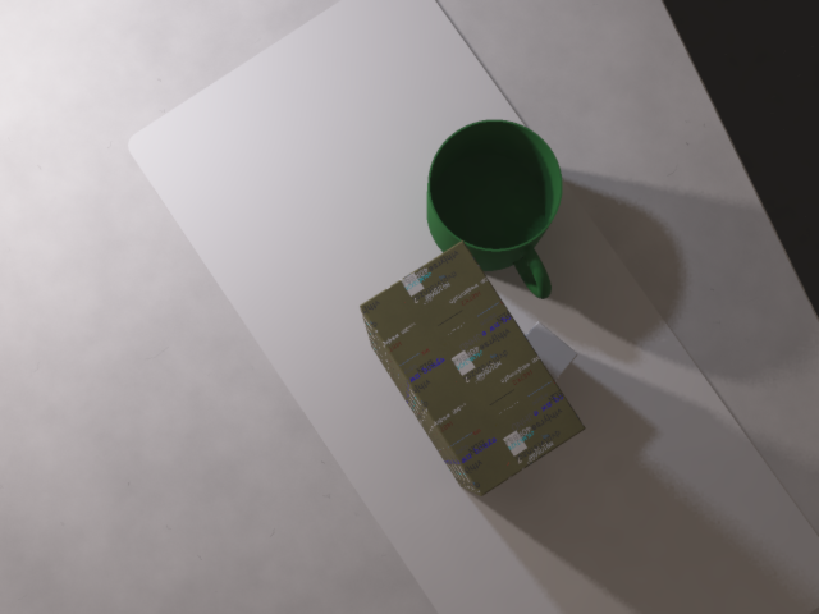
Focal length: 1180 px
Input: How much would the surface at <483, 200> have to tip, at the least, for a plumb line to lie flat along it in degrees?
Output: 90 degrees
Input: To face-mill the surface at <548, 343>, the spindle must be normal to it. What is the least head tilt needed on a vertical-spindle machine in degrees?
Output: 0 degrees
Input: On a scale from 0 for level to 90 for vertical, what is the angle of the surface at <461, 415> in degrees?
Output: 0 degrees
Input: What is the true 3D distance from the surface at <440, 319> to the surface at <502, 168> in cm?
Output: 29.2 cm
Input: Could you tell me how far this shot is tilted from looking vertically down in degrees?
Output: 7 degrees
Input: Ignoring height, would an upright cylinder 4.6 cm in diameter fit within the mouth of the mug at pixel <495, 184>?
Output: Yes
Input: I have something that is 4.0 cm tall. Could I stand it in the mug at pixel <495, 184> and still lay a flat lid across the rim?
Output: Yes
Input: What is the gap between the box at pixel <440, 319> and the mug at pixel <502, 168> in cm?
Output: 2.8 cm
